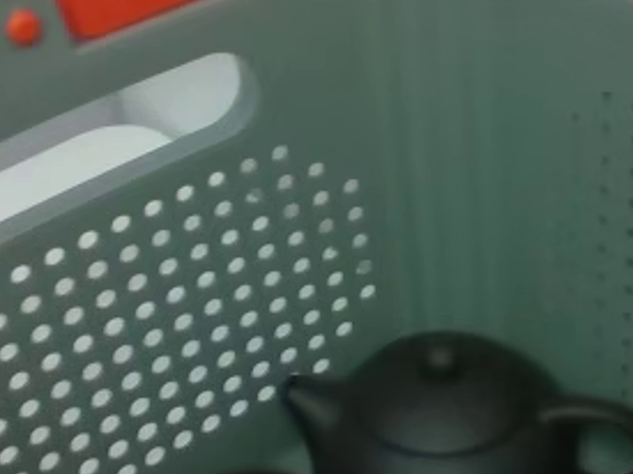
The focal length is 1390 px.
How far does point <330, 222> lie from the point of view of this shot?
43.3 centimeters.
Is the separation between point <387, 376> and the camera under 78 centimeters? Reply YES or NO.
YES.
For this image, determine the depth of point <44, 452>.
40.6 centimeters.
